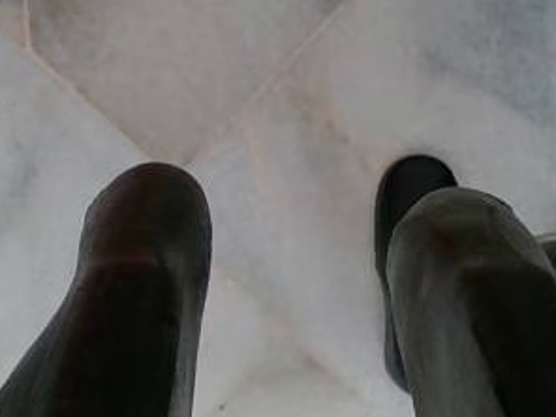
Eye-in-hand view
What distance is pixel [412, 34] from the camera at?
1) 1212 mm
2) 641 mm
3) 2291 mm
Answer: 2
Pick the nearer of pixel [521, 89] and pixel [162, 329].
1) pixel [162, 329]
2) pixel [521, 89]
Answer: 1
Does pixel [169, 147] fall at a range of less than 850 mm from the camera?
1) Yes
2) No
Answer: 1
